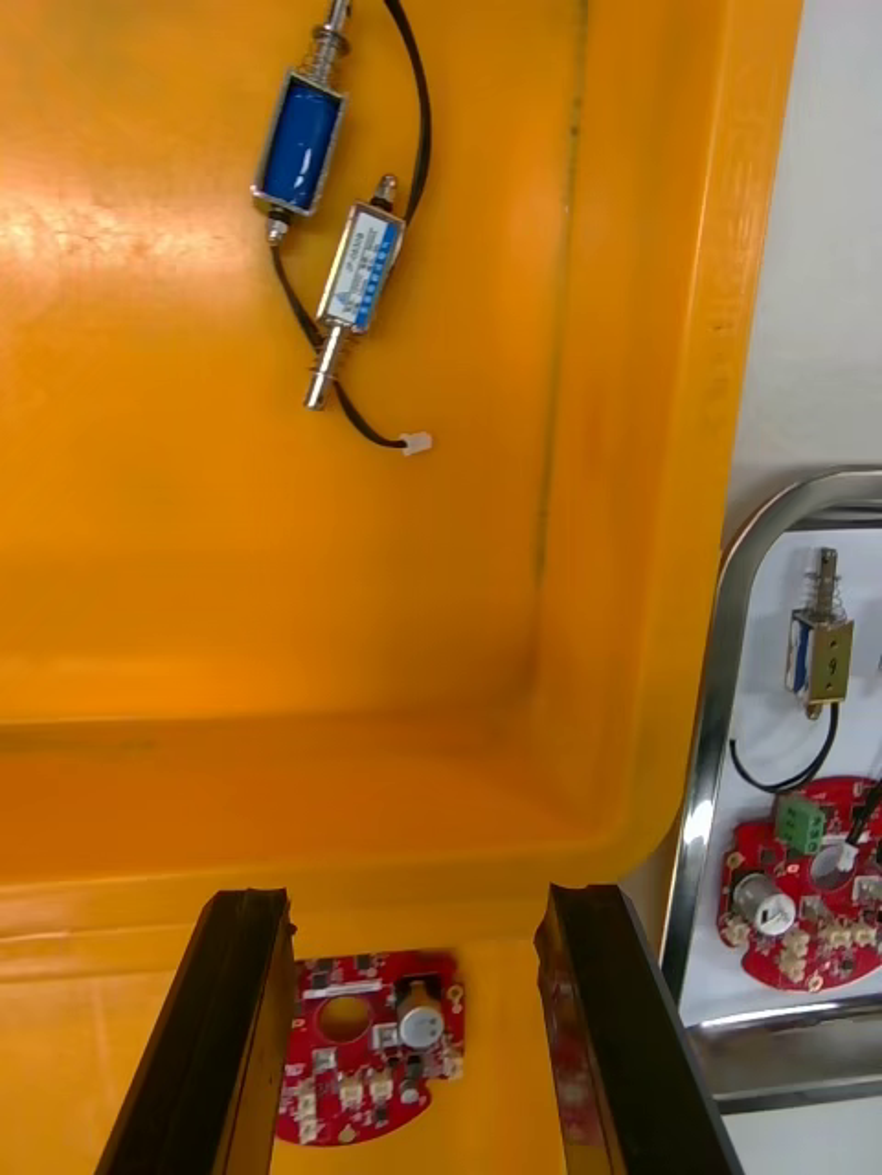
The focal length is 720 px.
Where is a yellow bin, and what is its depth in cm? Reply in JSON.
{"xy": [203, 621], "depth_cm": 22.0}
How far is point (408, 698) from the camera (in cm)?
23.8
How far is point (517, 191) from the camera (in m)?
0.20
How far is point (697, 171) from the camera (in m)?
0.14
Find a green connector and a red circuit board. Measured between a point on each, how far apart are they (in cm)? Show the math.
Green connector: pixel (803, 827), depth ≈ 26.1 cm
Red circuit board: pixel (326, 1087), depth ≈ 26.6 cm
Offset across the image ≈ 20.1 cm
Depth offset = 26.6 - 26.1 = 0.5 cm
Distance = √(offset across the image² + depth offset²) = √(20.1² + 0.5²) = 20.1 cm
